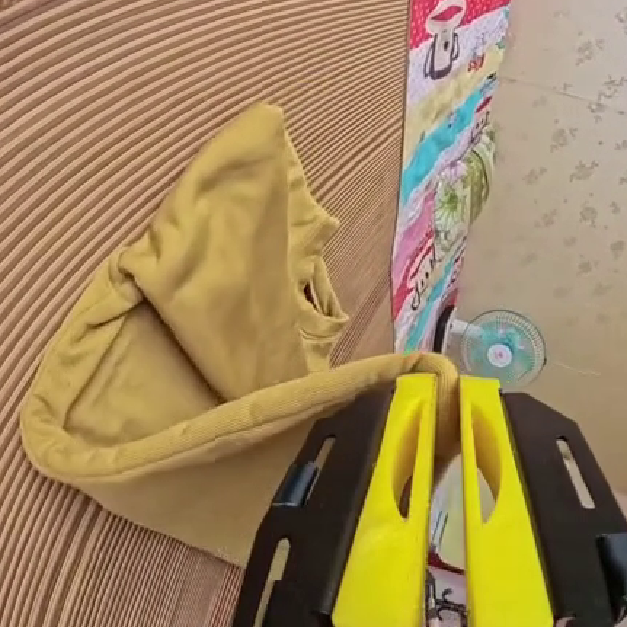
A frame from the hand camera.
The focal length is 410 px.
[request] How far is the point at (x=413, y=40) from where the picture was taken in centimeters?
[reply] 58.8 centimeters
[request] Tell me whether the point at (x=153, y=213) is closer to the camera than the point at (x=477, y=294).
[reply] yes
[request] Camera-to-point at (x=143, y=572) range in centimeters?
[reply] 34.5 centimeters
[request] Depth to the point at (x=506, y=262), please. [centimeters]
[reply] 159.9 centimeters
[request] How far does the point at (x=585, y=195) lie from the point of view of this shot in centimeters?
[reply] 122.8 centimeters
[request] Quick one: depth of the point at (x=374, y=47) in centimeters?
[reply] 49.8 centimeters
[request] How much distance lies between the point at (x=585, y=195) and the point at (x=413, y=40), point to point in centimeters?
[reply] 102.8 centimeters
